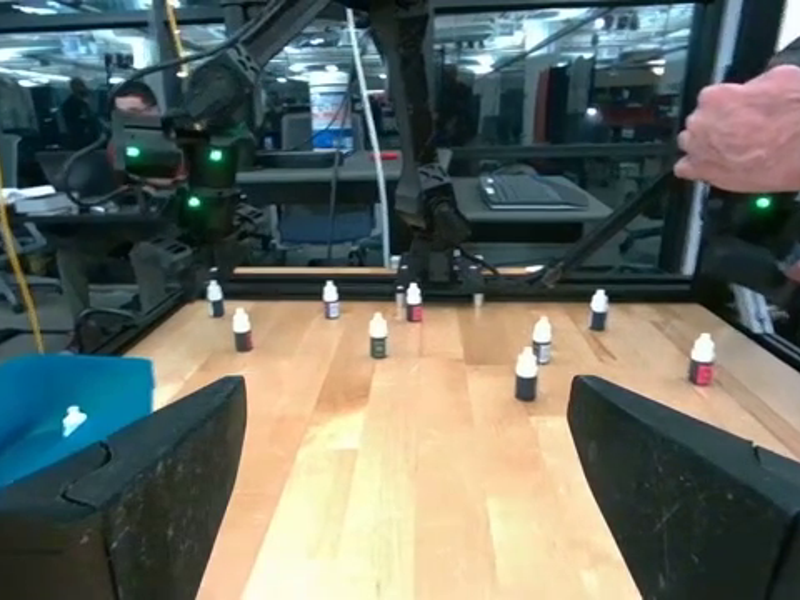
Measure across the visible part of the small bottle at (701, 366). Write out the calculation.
Actual size ≈ 4.7 cm
Edges: (701, 335), (701, 385)
Size in the image = 385 - 335 = 50 px
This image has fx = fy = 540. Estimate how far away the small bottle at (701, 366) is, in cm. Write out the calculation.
Distance from the camera = focal length * actual size / size in the image = 540 * 4.7 / 50 = 50.8 cm
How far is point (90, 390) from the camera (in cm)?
45.2
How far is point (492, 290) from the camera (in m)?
0.752
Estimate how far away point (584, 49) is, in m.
2.706
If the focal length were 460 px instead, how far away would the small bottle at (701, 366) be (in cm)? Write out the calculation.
Distance from the camera = focal length * actual size / size in the image = 460 * 4.7 / 50 = 43.2 cm
